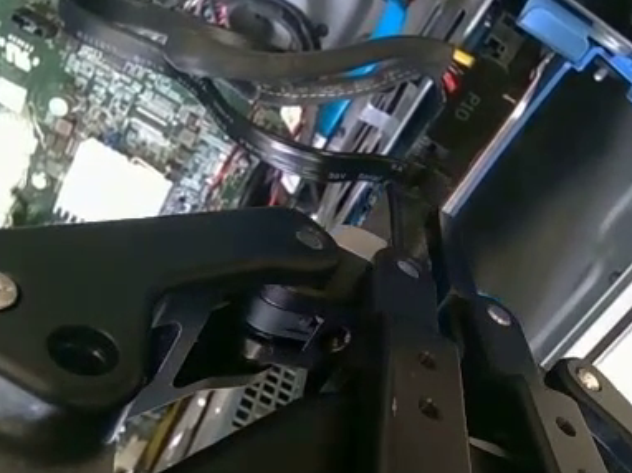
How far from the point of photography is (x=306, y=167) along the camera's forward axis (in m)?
0.150

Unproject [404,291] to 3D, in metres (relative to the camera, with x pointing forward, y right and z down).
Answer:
(0.112, 0.015, 0.010)

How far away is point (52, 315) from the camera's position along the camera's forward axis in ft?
0.248

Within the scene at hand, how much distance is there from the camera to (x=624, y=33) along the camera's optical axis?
142 millimetres

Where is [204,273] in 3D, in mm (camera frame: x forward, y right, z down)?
(94, -15, 5)

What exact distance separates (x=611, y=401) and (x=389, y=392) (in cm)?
4.9

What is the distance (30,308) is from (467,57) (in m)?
0.109

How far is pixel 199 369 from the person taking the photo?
10.6cm

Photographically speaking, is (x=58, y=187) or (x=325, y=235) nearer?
(x=325, y=235)

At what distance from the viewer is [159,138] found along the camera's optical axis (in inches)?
12.51

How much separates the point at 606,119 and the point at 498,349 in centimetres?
14.4

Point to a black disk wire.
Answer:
(333, 164)

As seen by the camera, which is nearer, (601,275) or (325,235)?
(325,235)

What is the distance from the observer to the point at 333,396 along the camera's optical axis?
0.296 ft

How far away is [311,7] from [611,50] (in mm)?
164

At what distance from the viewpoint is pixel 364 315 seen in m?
0.106

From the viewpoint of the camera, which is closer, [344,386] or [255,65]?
[344,386]

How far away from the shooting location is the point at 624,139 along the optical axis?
20.3 centimetres
